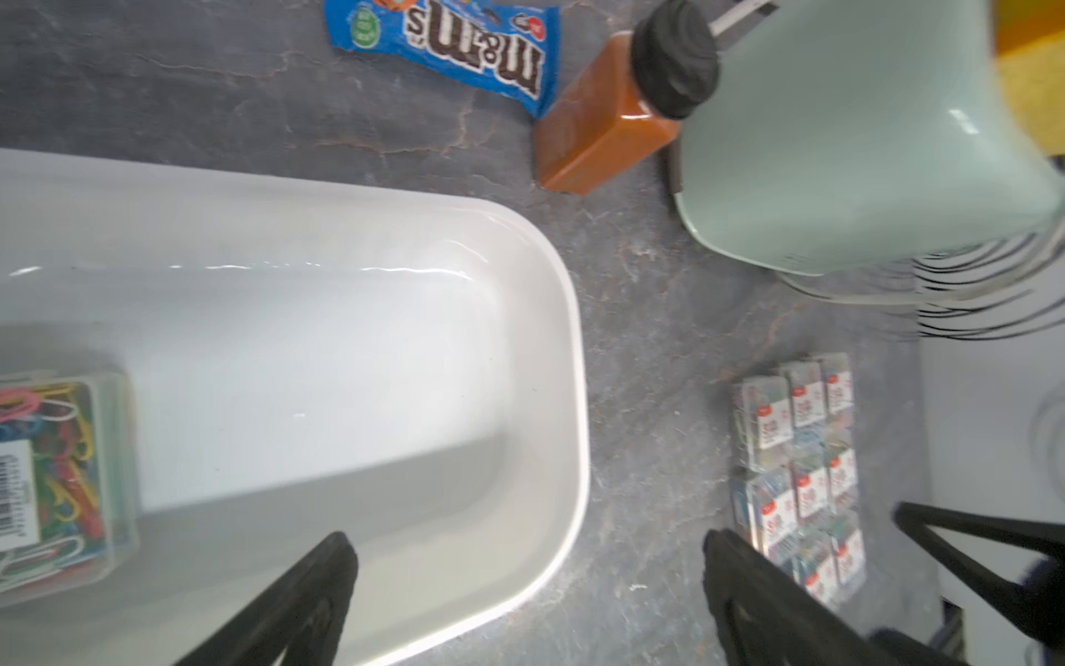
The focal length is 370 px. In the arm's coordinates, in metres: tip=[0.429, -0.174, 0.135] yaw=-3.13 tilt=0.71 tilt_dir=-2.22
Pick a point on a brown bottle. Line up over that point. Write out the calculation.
Brown bottle: at (649, 77)
Going straight down, the gripper lands at: (423, 449)
Gap right in the picture ≈ 0.071 m
Gap up in the picture ≈ 0.159 m
Picture right, in the arm's axes = (cos(yaw), sin(yaw)) = (cos(-3.13), sin(-3.13)) = (-1.000, -0.012)
Picture up, in the arm's axes = (-sin(yaw), cos(yaw)) = (0.012, -1.000)
Move = gap right * picture right + gap up * picture up = 0.071 * (-1.000, -0.012) + 0.159 * (0.012, -1.000) = (-0.069, -0.160) m
New position = tip + move = (0.429, -0.174) + (-0.069, -0.160) = (0.360, -0.334) m
Distance to move = sqrt((-0.069)^2 + (-0.160)^2) = 0.174 m
Lined up before moving (within 0.02 m)? 0.174 >= 0.02, so no
